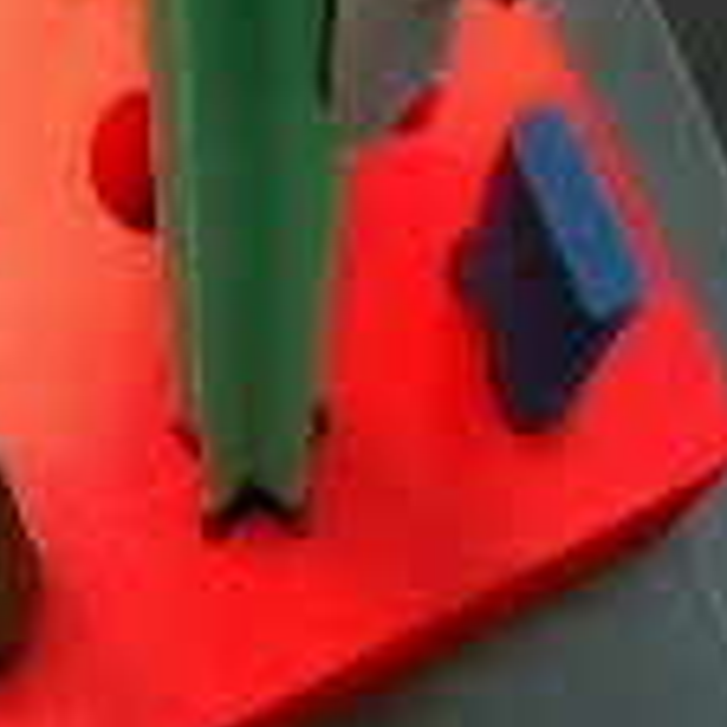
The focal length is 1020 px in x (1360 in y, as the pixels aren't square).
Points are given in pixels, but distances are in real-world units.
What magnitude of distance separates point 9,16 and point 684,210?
22.0 cm

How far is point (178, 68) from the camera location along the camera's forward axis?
0.494 feet

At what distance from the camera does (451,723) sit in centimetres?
28.5

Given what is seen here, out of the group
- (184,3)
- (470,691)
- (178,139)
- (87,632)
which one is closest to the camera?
(184,3)

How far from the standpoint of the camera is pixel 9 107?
0.264 metres

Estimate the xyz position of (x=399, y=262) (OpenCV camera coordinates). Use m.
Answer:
(0.009, -0.020, 0.267)

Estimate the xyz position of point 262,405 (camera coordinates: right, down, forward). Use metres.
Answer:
(-0.021, 0.006, 0.210)

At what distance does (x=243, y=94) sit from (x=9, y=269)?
0.419ft

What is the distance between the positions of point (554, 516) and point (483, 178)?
7.0 cm

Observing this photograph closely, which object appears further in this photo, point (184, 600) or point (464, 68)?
point (464, 68)

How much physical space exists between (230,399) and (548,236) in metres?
0.071

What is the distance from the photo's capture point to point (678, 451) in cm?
26.2

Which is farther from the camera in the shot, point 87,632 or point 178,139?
point 87,632

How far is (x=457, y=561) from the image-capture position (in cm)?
24.6

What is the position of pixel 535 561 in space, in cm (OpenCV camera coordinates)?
(3.9, 3.4, 24.9)

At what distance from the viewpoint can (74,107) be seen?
0.877 feet

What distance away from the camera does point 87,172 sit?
26.2 centimetres

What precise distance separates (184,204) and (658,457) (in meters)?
0.139

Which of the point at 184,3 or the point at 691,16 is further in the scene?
the point at 691,16

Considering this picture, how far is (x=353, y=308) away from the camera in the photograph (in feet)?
0.858

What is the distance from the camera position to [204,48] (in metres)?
0.134

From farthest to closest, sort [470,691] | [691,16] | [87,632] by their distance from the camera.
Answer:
[691,16] → [470,691] → [87,632]

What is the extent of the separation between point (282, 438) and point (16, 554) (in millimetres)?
57
